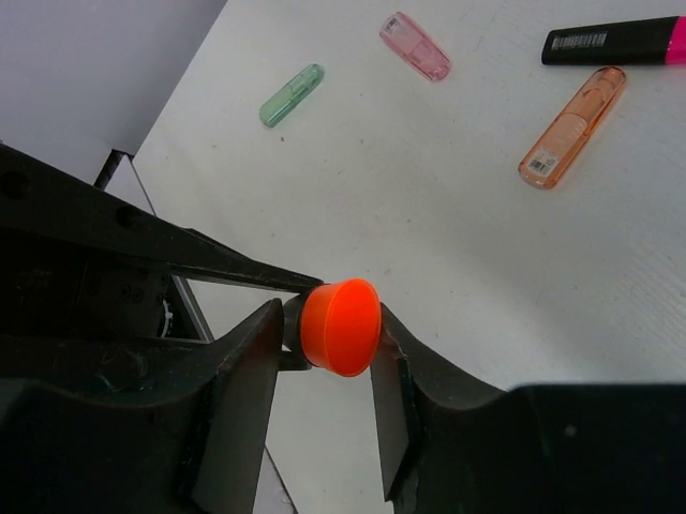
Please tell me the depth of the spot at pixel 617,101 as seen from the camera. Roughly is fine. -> It's 11 inches away.
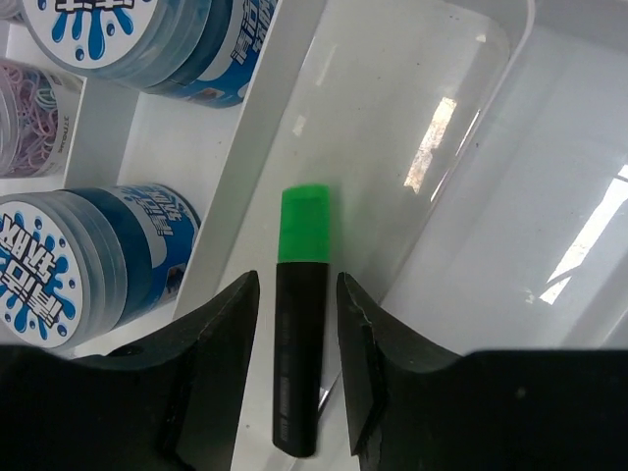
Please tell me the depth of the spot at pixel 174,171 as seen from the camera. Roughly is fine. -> It's 8 inches away.
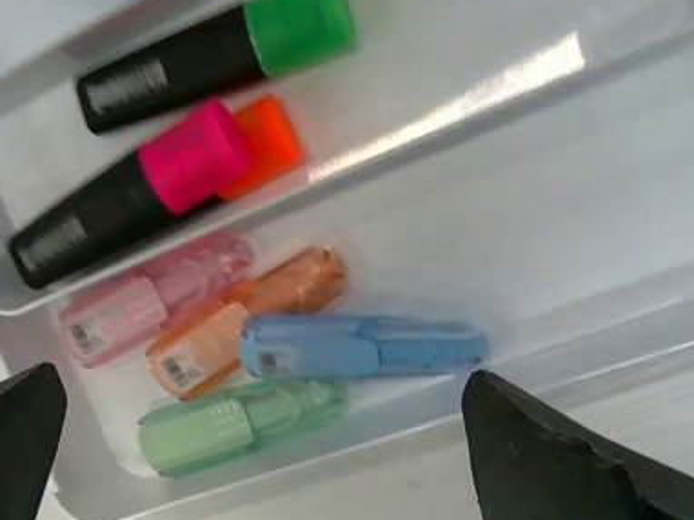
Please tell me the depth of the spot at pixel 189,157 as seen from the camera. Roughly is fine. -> It's 9 inches away.
